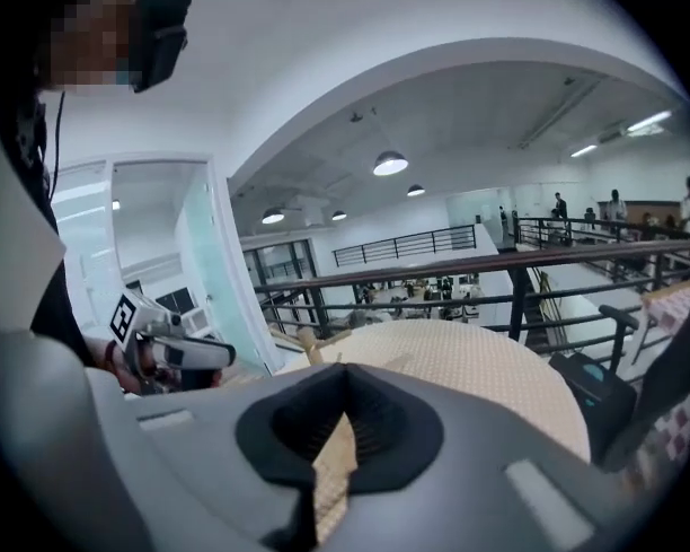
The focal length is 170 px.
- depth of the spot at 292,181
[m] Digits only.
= 4.90
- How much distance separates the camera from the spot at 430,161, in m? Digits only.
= 4.91
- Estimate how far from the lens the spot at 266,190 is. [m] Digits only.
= 4.56
